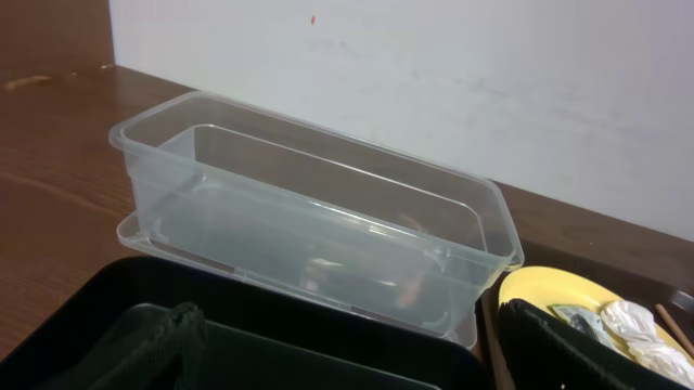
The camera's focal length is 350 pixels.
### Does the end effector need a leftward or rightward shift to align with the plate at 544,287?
right

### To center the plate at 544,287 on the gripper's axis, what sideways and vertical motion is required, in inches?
right by 8.2 in / down by 7.1 in

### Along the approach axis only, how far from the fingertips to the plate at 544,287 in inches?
8.8 in

